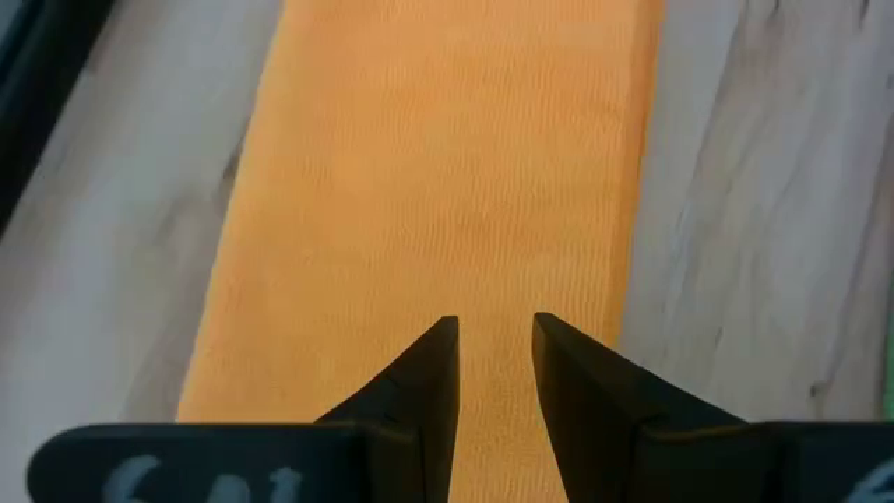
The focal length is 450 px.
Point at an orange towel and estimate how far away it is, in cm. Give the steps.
Location: (433, 203)
Edges: (241, 172), (626, 268)
Apparent span = sqrt((626 - 241)**2 + (268 - 172)**2) = 397 px
Physical span ~ 15.0 cm
Depth = focal length * physical span / apparent span = 450 * 15.0 / 397 = 17.0 cm
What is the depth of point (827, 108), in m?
0.151
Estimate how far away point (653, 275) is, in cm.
15.1
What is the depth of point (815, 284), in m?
0.141
